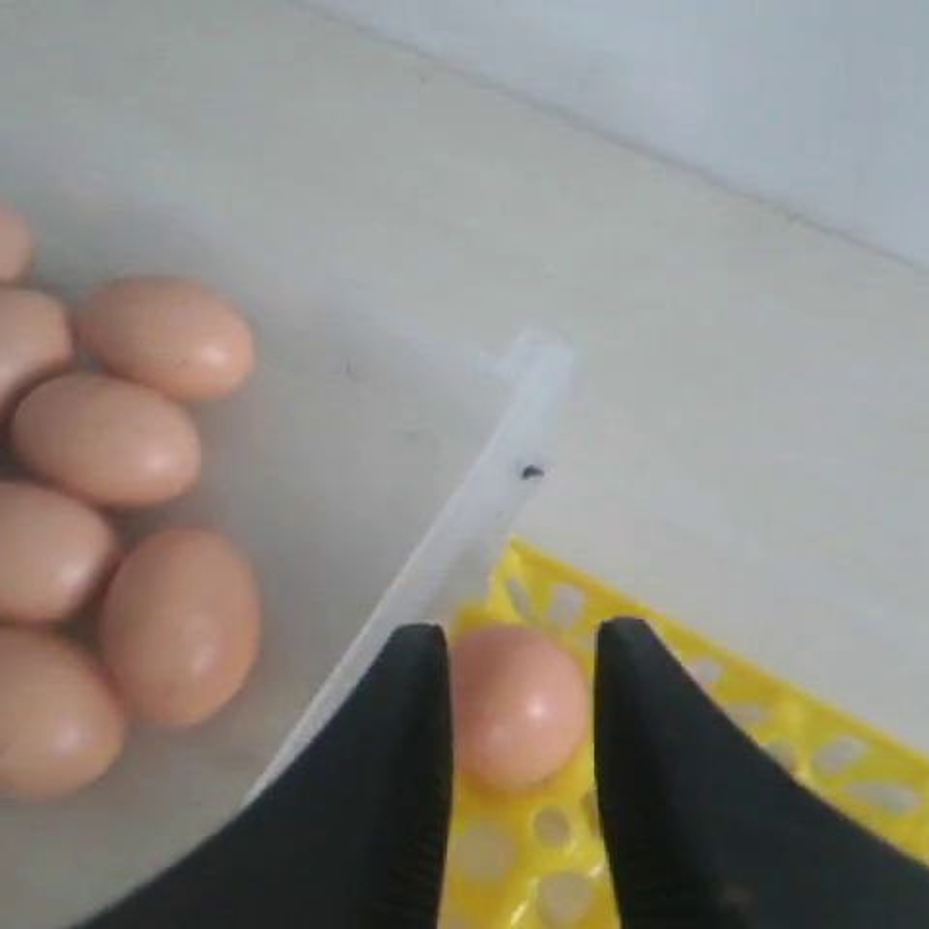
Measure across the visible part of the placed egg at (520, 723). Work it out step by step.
Real size ≈ 4.2 cm
Edges: (520, 626), (520, 792)
Apparent size = 792 - 626 = 166 px
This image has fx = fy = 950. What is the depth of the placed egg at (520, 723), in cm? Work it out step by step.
Distance from the camera = focal length * real size / apparent size = 950 * 4.2 / 166 = 24.0 cm
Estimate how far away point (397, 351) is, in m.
0.363
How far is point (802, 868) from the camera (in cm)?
6.7
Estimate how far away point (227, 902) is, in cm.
6.4
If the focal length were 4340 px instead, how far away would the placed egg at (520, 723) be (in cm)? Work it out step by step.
Distance from the camera = focal length * real size / apparent size = 4340 * 4.2 / 166 = 109.8 cm
